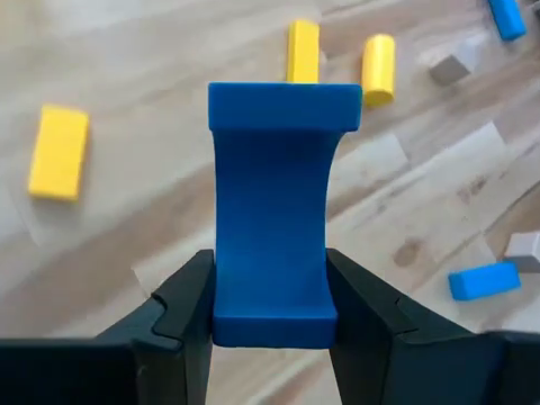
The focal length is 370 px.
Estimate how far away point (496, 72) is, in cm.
43.5
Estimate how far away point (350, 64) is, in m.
0.360
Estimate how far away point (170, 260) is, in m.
0.265
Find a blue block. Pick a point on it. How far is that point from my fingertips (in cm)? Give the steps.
Where the fingertips would meet: pixel (268, 269), depth ≈ 11.0 cm
Blue block: pixel (279, 214), depth ≈ 9.4 cm
Forward = object depth - fingertip depth = 9.4 - 11.0 = -1.6 cm
Right of the fingertips ≈ 0.2 cm
Down from the fingertips ≈ -1.7 cm
Straight-line distance = √(forward² + right² + down²) = √((-1.6)² + 0.2² + (-1.7)²) = 2.3 cm
